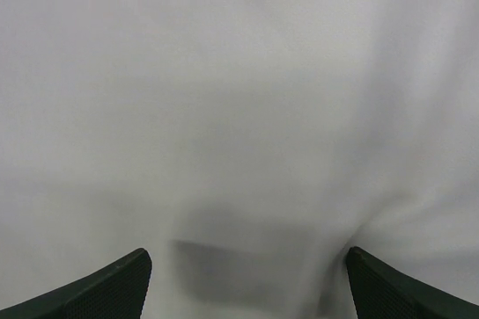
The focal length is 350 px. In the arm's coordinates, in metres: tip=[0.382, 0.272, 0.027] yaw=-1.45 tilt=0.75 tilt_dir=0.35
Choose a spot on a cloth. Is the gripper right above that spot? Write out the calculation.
Cloth: pixel (241, 138)
Going straight down, the gripper lands at: (251, 250)
Offset right in the image ≈ -0.003 m
Offset up in the image ≈ 0.051 m
Image right, in the arm's axes = (cos(yaw), sin(yaw)) = (cos(-1.45), sin(-1.45)) = (0.121, -0.993)
Image up, in the arm's axes = (-sin(yaw), cos(yaw)) = (0.993, 0.121)
Move = offset right * image right + offset up * image up = -0.003 * (0.121, -0.993) + 0.051 * (0.993, 0.121) = (0.050, 0.009) m
Goal = tip + move = (0.382, 0.272) + (0.050, 0.009) = (0.432, 0.281) m
Distance to move = sqrt(0.050^2 + 0.009^2) = 0.051 m
Lined up (within 0.02 m)? 0.051 >= 0.02, so no
